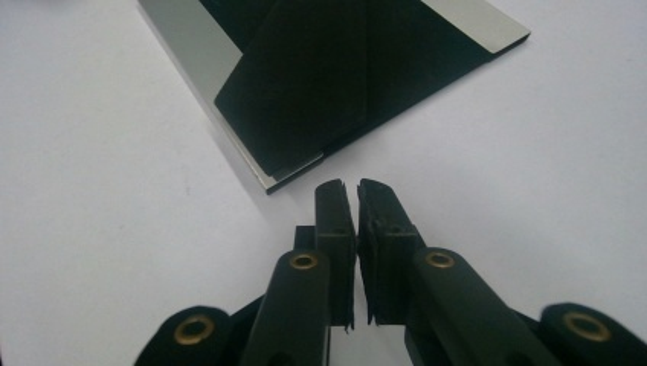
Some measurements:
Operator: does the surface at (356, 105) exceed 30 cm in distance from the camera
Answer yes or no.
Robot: no
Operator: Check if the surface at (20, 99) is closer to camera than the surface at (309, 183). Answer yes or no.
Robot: no
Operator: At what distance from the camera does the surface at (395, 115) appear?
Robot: about 15.4 cm
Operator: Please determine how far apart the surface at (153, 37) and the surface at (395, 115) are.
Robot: about 14.1 cm
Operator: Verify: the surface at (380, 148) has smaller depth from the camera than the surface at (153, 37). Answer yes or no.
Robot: yes
